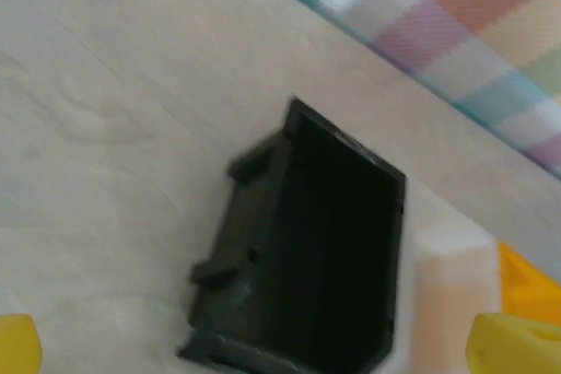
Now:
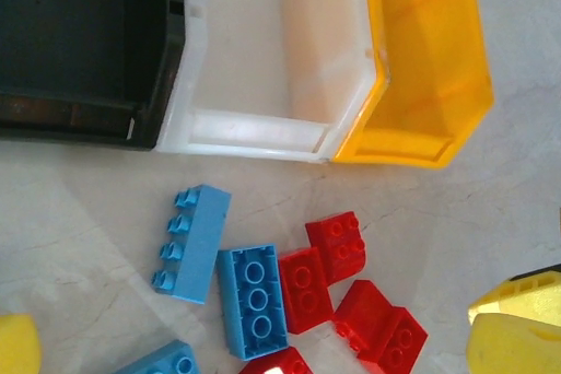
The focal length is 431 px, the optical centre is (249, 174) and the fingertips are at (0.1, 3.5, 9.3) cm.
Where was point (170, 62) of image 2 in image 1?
[375, 363]
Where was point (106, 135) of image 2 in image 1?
out of view
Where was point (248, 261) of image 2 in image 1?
out of view
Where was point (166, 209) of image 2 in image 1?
out of view
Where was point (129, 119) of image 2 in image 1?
out of view
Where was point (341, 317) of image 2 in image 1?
out of view
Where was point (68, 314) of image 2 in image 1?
out of view
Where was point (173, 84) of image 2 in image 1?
out of view
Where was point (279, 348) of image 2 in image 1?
out of view
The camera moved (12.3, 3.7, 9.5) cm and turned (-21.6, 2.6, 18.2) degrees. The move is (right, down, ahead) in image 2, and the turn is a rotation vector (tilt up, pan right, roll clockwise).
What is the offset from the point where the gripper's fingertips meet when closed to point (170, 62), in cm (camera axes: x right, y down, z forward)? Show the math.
Match in image 1: (375, 363)
Lens distortion: small
Corrected for the turn = (375, 363) rotated by (21.6, -2.6, -18.2) degrees = (370, 150)
Parallax in x = 370 - 170 = 200 px
Pixels from centre = 370 - 249 = 121 px
Depth = (focal length * move right - pixels from centre * move ahead) / parallax = (431 * 12.3 - 121 * 9.5) / 200 = (5301.3 - 1149.5) / 200 = 4151.8 / 200 = 20.8 cm
Right of the camera = (x - centre x) * depth / focal length = (170 - 249) * 20.8 / 431 = -3.8 cm
Down from the camera = (y - centre y) * depth / focal length = (62 - 174) * 20.8 / 431 = -5.4 cm
Offset = (right, down, depth) - fingertips = (-3.8, -5.4, 20.8) - (0.1, 3.5, 9.3) = (-3.9, -8.9, 11.5) cm
Is that point where the fingertips would close? no
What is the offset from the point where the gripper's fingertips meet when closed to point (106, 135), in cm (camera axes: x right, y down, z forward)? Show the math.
Match in image 1: out of view, so can't triangulate
Estimated depth ~ 22.2 cm
Right of the camera = (x - centre x) * depth / focal length = (106 - 249) * 22.2 / 431 = -7.4 cm
Down from the camera = (y - centre y) * depth / focal length = (135 - 174) * 22.2 / 431 = -2.0 cm
Offset = (right, down, depth) - fingertips = (-7.4, -2.0, 22.2) - (0.1, 3.5, 9.3) = (-7.5, -5.5, 12.9) cm
Is that point where the fingertips would close? no
